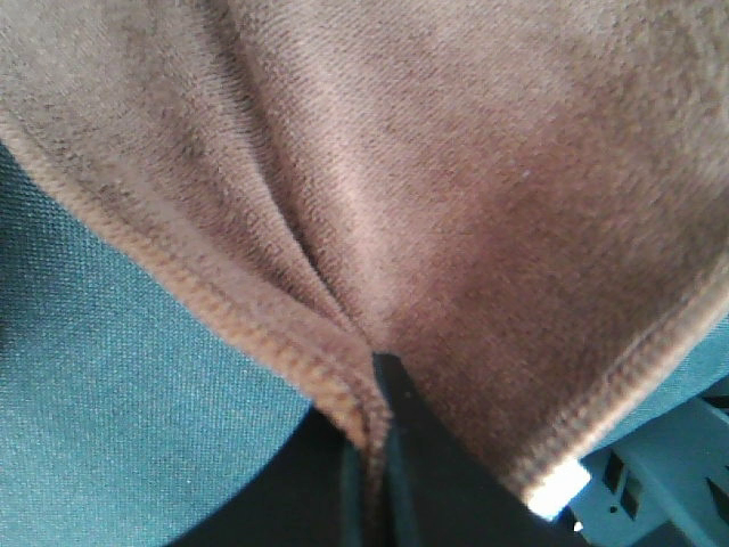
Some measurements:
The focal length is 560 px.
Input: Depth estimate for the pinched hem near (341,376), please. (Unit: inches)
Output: 4.1 in from the camera.
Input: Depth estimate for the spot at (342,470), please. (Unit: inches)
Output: 3.0 in from the camera.
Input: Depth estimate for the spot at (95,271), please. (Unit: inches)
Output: 8.1 in from the camera.
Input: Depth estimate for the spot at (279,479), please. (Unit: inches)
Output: 2.9 in from the camera.
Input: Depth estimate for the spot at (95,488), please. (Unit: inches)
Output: 9.7 in from the camera.
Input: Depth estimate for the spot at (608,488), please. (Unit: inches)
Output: 19.1 in from the camera.
